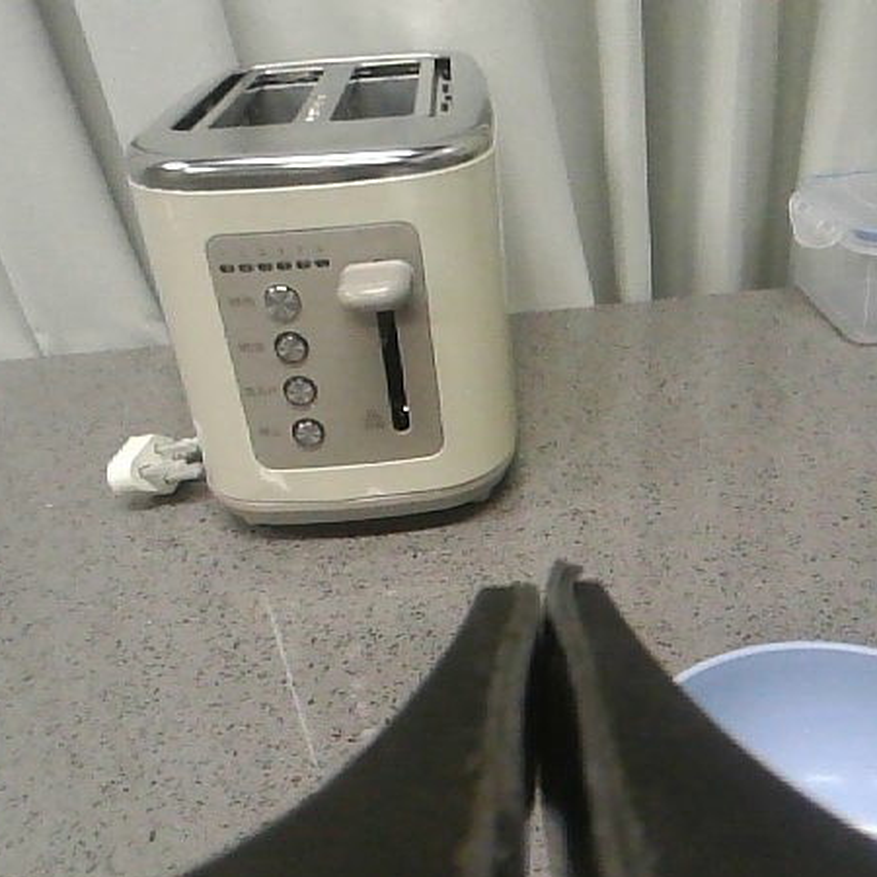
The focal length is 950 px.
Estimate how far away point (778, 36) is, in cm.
64.1
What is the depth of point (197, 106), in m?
0.46
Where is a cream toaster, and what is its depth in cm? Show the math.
Pixel: (332, 283)
Edge pixels: (163, 304), (501, 275)
Span in the image = √((501 - 163)² + (304 - 275)²) = 339 px
True span ≈ 14.0 cm
Distance = focal length × true span / span in the image = 950 × 14.0 / 339 = 39.2 cm
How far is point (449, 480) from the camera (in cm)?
43.9
